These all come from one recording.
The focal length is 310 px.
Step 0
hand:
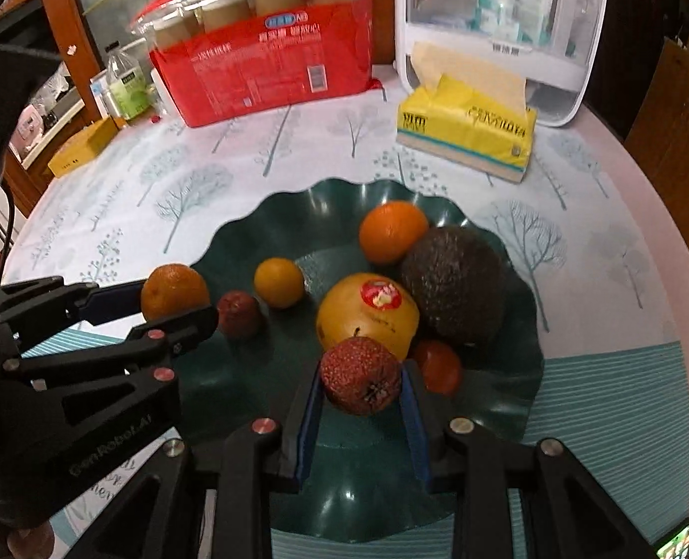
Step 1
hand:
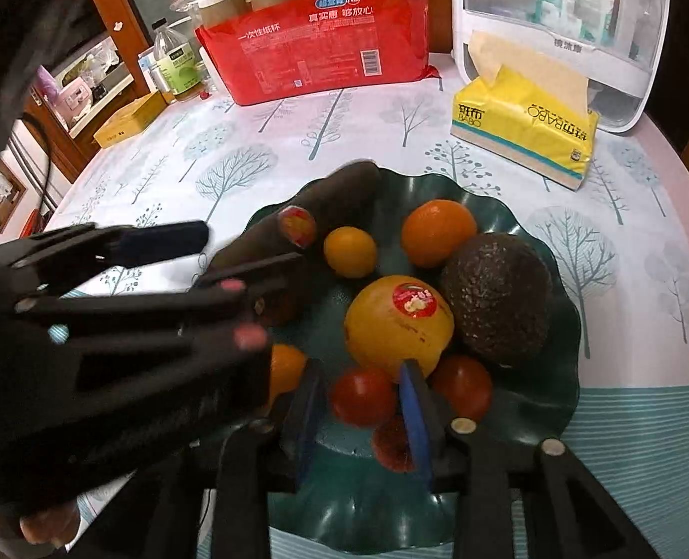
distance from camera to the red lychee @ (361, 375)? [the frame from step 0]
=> Depth: 10.3 cm.
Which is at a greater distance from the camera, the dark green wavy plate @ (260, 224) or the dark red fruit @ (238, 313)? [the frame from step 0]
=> The dark green wavy plate is more distant.
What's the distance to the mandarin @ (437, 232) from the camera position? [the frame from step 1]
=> About 16.3 cm.
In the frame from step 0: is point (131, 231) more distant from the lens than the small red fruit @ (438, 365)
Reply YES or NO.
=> YES.
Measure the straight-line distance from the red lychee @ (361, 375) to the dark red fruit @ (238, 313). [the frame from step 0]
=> My estimate is 10.2 cm.
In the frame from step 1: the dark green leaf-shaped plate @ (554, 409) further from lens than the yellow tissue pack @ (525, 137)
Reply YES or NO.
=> NO.
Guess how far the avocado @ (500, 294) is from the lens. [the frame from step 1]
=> Estimated at 12.5 cm.
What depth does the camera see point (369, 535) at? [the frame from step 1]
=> 11.0 cm, roughly.
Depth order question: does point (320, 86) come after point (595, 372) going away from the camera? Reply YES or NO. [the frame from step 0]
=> YES.
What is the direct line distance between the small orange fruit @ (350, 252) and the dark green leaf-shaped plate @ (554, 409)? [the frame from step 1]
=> 14.5 cm
